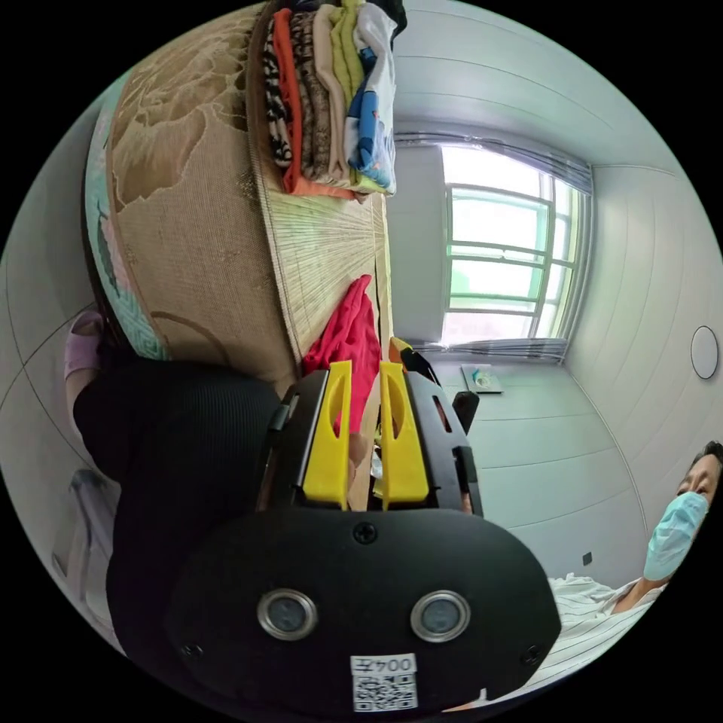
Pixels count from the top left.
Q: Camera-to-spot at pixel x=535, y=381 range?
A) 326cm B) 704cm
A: A) 326cm
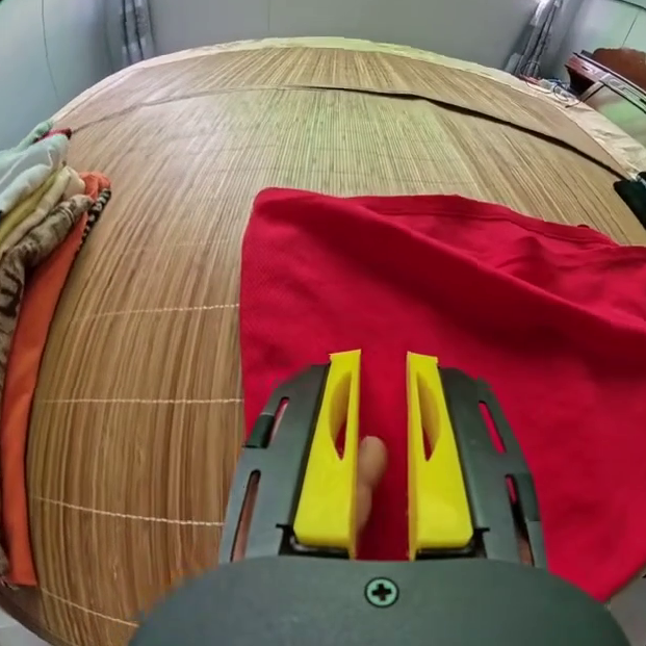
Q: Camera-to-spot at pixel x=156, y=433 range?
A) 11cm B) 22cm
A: B) 22cm
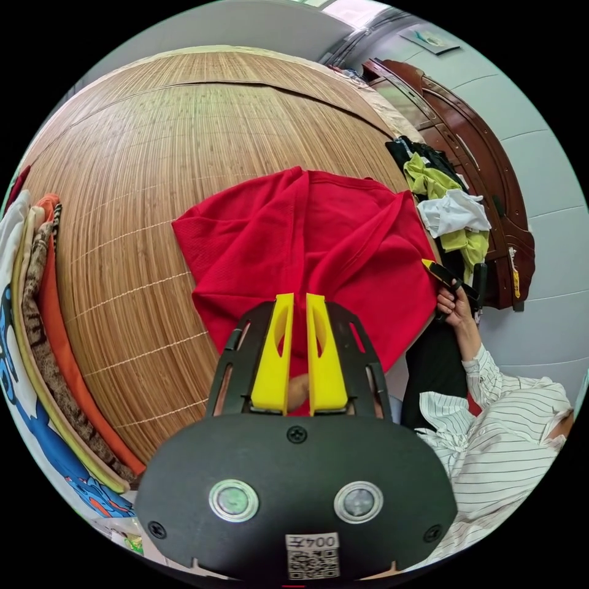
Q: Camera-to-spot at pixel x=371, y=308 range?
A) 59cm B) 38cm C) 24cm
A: B) 38cm
